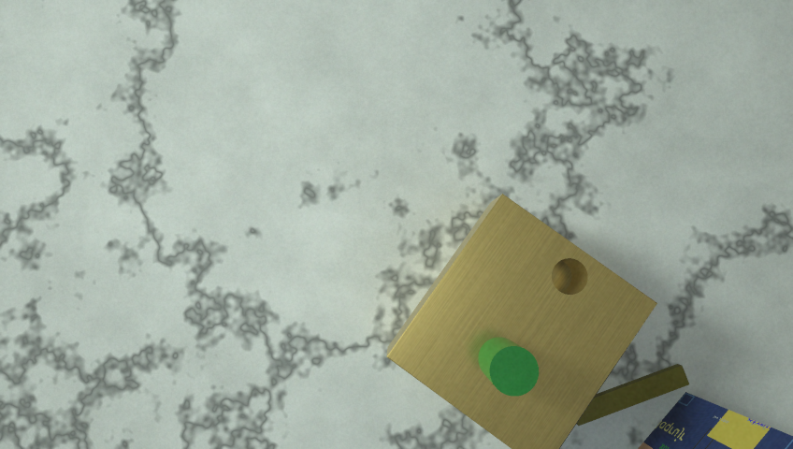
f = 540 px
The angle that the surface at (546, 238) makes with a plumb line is 90°.
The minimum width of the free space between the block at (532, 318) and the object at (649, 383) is 0.5 cm.
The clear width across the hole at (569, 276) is 1.8 cm.
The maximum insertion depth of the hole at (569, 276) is 2.5 cm.
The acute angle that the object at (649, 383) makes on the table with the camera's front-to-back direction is 70°.
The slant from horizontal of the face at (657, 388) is 0°.
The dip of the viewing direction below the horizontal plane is 85°.
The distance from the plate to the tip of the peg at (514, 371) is 3.3 cm.
